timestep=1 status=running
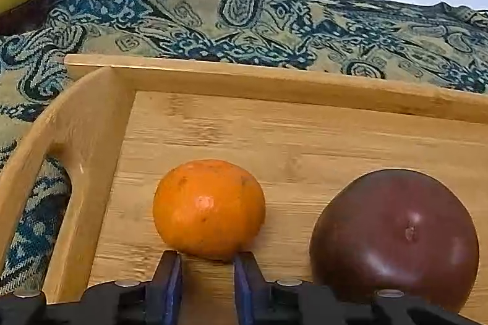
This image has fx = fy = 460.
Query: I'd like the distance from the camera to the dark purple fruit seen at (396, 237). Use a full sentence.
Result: The dark purple fruit seen at (396, 237) sits 14.0 centimeters from the camera.
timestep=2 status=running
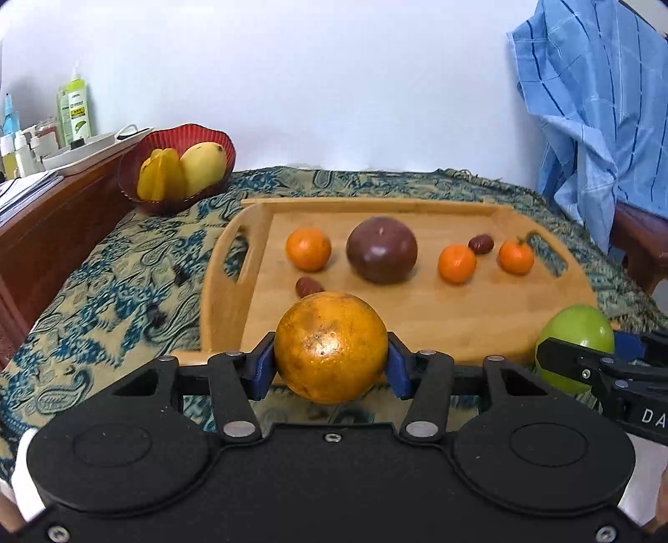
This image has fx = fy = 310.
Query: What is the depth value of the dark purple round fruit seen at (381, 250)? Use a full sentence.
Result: The camera sees the dark purple round fruit seen at (381, 250) at a depth of 25.7 centimeters.
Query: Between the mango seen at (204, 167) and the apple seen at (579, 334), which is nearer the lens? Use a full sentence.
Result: Of the apple seen at (579, 334) and the mango seen at (204, 167), the one in front from the camera's view is the apple.
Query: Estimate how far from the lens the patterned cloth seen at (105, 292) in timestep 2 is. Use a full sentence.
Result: The patterned cloth seen at (105, 292) in timestep 2 is at a depth of 27.5 centimeters.
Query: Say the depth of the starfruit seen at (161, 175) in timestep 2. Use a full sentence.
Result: The estimated depth of the starfruit seen at (161, 175) in timestep 2 from the camera is 39.2 centimeters.
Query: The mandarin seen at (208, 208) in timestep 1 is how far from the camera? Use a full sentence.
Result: Seen from the camera, the mandarin seen at (208, 208) in timestep 1 lies at a depth of 15.7 centimeters.
